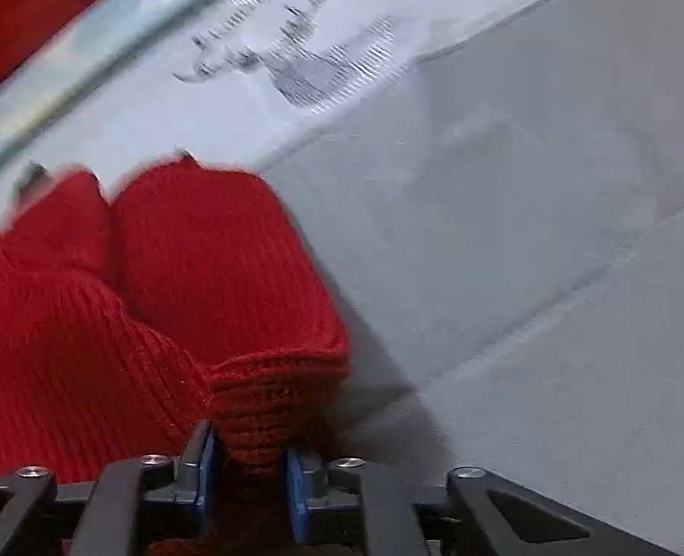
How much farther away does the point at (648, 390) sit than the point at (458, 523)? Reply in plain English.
The offset in depth of the point at (648, 390) relative to the point at (458, 523) is 95 mm.

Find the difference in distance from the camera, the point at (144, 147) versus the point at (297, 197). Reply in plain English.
The difference in camera distance, the point at (144, 147) minus the point at (297, 197), is 113 mm.

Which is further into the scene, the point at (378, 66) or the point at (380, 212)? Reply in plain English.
From the camera's viewpoint, the farther of the point at (378, 66) and the point at (380, 212) is the point at (378, 66).

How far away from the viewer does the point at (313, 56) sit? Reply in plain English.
The point at (313, 56) lies at roughly 387 mm from the camera.

